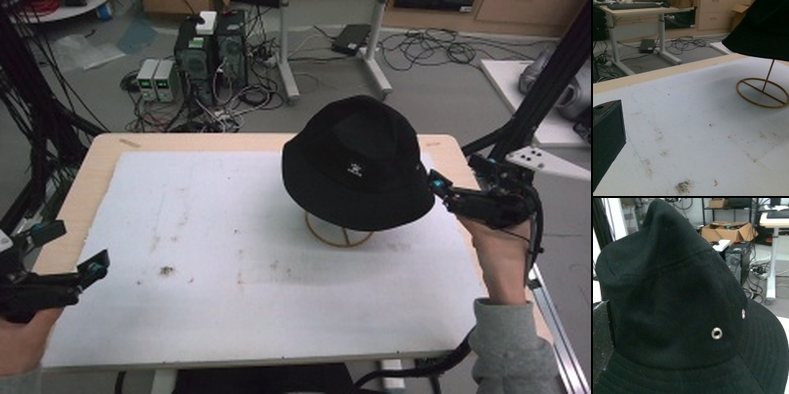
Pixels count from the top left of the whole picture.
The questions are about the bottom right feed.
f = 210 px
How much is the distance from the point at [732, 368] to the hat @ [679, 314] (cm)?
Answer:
6.0 cm
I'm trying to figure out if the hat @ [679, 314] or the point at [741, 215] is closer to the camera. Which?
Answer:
the hat @ [679, 314]
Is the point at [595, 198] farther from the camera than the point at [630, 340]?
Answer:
yes
